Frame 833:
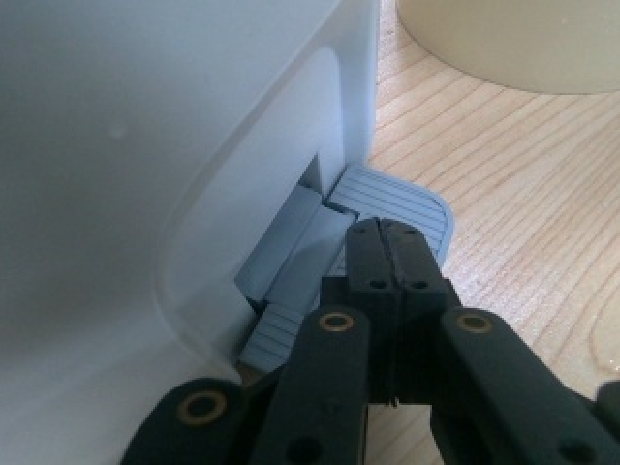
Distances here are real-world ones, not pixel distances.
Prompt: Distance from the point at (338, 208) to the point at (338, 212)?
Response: 1 mm

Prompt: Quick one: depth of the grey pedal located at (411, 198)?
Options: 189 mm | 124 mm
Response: 124 mm

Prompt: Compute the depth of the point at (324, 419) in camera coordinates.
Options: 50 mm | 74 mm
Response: 50 mm

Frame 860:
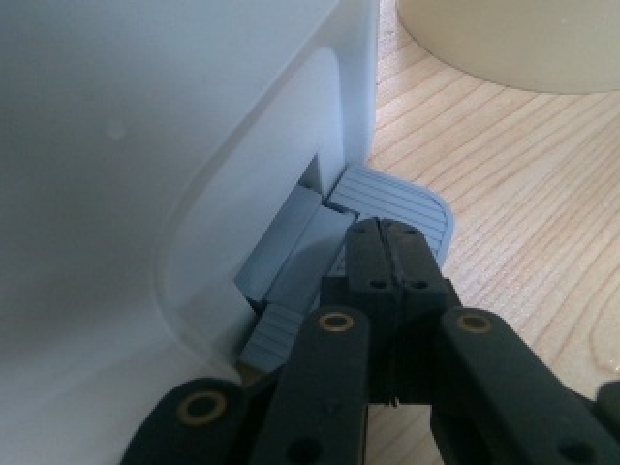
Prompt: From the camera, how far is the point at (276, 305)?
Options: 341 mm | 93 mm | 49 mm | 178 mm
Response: 93 mm

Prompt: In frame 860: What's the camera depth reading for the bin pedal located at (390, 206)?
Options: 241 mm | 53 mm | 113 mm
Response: 113 mm

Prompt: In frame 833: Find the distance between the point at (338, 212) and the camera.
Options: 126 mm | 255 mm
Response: 126 mm

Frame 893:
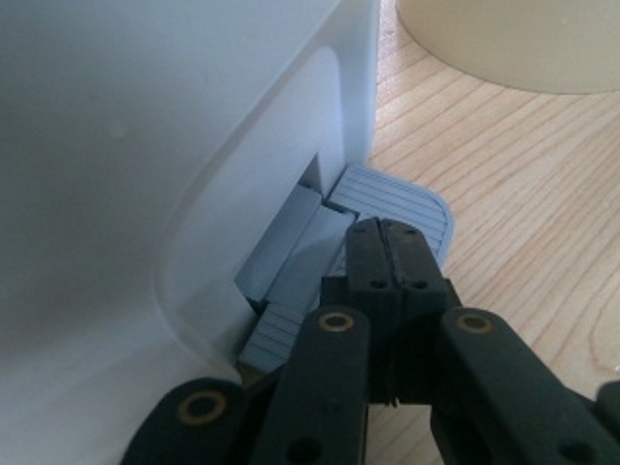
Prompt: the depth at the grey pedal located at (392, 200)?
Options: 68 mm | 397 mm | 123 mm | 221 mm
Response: 123 mm

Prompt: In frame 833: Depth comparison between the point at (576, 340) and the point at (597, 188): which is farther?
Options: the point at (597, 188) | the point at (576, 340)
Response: the point at (597, 188)

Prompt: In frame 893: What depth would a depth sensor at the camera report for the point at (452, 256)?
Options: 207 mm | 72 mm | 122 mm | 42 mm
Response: 122 mm

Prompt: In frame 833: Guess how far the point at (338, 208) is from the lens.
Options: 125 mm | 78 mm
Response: 125 mm

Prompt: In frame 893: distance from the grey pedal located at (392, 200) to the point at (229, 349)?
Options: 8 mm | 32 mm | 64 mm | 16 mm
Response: 64 mm

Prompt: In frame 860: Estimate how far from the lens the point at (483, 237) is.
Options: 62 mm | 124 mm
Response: 124 mm

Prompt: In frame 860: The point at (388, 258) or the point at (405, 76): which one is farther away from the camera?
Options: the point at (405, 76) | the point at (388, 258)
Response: the point at (405, 76)

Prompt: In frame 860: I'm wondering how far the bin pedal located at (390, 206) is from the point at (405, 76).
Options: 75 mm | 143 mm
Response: 75 mm

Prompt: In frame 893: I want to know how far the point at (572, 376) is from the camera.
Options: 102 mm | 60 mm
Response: 102 mm

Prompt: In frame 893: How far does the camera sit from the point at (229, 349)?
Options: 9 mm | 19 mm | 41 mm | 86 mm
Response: 86 mm

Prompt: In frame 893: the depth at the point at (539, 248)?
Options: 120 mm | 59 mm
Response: 120 mm

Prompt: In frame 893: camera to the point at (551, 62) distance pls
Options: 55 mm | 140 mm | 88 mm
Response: 140 mm

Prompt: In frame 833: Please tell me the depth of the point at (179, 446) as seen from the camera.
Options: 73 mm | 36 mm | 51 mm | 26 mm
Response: 51 mm

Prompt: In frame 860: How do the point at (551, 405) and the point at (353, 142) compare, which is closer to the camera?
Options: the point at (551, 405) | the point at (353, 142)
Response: the point at (551, 405)

